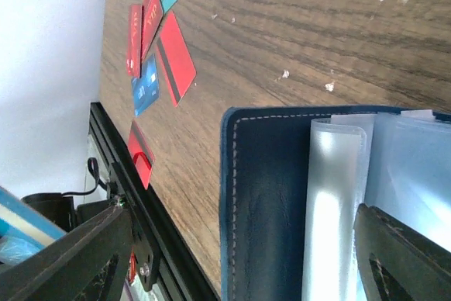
Determine if the red credit card at <133, 62> sits right or left of the blue card holder at <264, 141> in the picture. Left
If the robot picked up the blue card holder at <264, 141> and carried it to the red credit card at <133, 62>, would that object end up farther from the camera or closer to it than where it started? Farther
can you tell me if the red credit card at <133, 62> is down or up from the blue card holder at <264, 141> in the picture? Up
